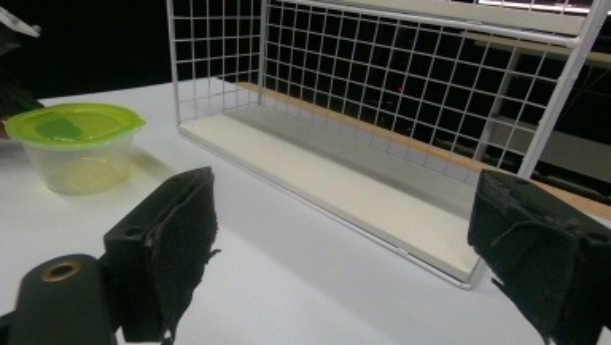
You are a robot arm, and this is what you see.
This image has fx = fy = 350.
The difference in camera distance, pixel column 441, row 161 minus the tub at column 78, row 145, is 0.20 m.
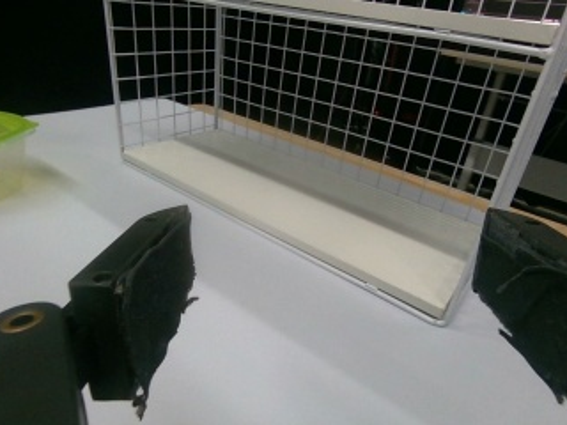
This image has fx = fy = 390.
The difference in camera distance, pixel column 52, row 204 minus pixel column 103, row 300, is 0.30 m.
